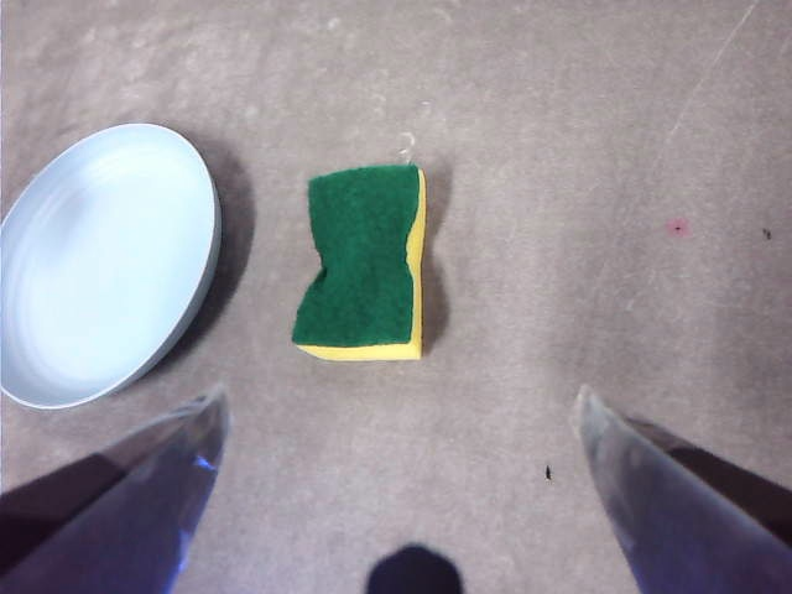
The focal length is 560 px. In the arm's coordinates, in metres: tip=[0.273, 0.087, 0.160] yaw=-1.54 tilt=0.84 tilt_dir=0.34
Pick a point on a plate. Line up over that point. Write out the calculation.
Plate: at (105, 260)
Where the gripper would land: (503, 472)
Error right in the image ≈ -0.266 m
Error up in the image ≈ 0.148 m
Image right, in the arm's axes = (cos(yaw), sin(yaw)) = (cos(-1.54), sin(-1.54)) = (0.031, -1.000)
Image up, in the arm's axes = (-sin(yaw), cos(yaw)) = (1.000, 0.031)
Move = error right × image right + error up × image up = -0.266 × (0.031, -1.000) + 0.148 × (1.000, 0.031) = (0.140, 0.271) m
New position = tip + move = (0.273, 0.087) + (0.140, 0.271) = (0.413, 0.358) m
Length of the move = √(0.140² + 0.271²) = 0.305 m
Lined up to begin with (within 0.02 m)? 0.305 ≥ 0.02, so no
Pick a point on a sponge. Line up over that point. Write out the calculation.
Sponge: at (361, 262)
Where the gripper would land: (503, 472)
Error right in the image ≈ -0.060 m
Error up in the image ≈ 0.100 m
Image right, in the arm's axes = (cos(yaw), sin(yaw)) = (cos(-1.54), sin(-1.54)) = (0.031, -1.000)
Image up, in the arm's axes = (-sin(yaw), cos(yaw)) = (1.000, 0.031)
Move = error right × image right + error up × image up = -0.060 × (0.031, -1.000) + 0.100 × (1.000, 0.031) = (0.098, 0.063) m
New position = tip + move = (0.273, 0.087) + (0.098, 0.063) = (0.371, 0.150) m
Length of the move = √(0.098² + 0.063²) = 0.117 m
Lined up to begin with (within 0.02 m)? 0.117 ≥ 0.02, so no
